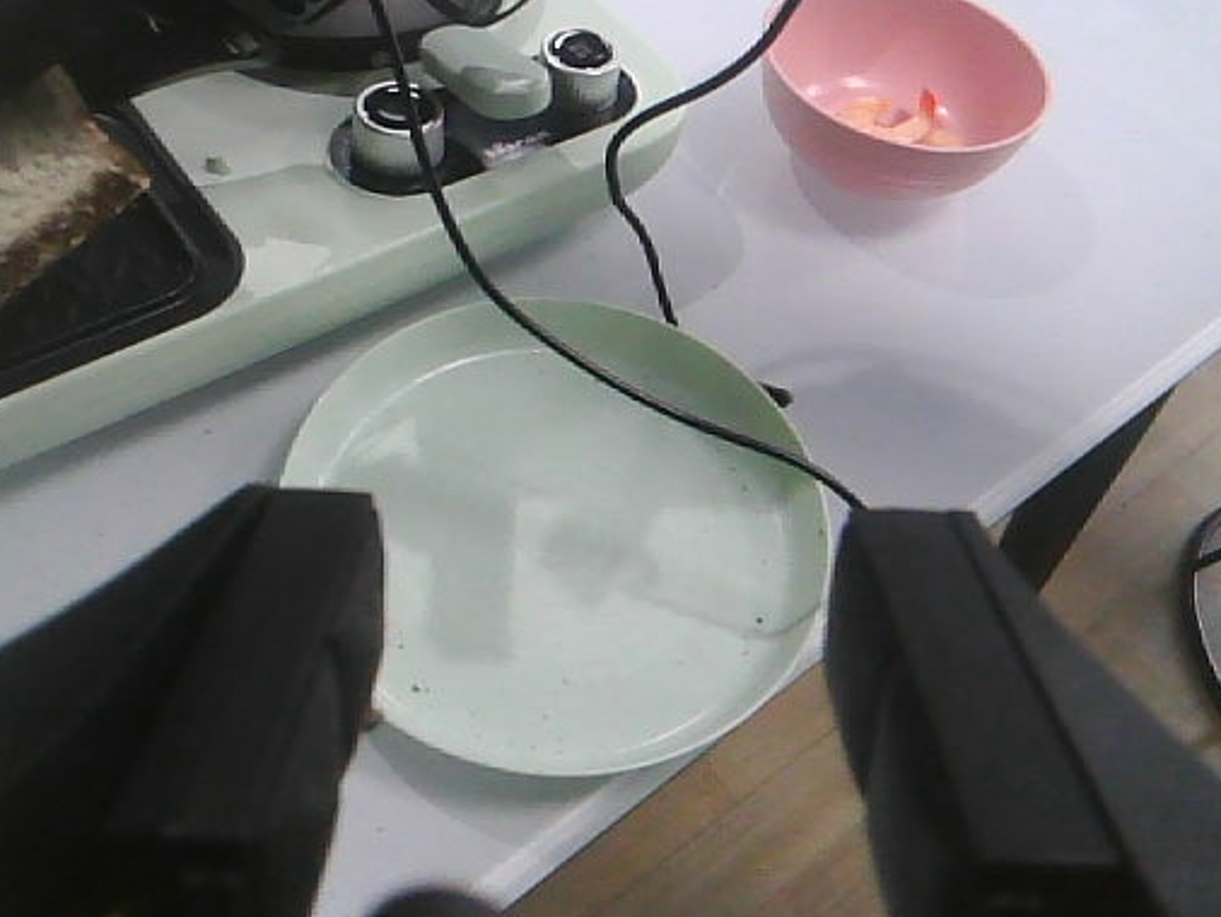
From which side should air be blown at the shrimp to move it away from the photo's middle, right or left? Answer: left
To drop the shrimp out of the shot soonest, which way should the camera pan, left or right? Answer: left
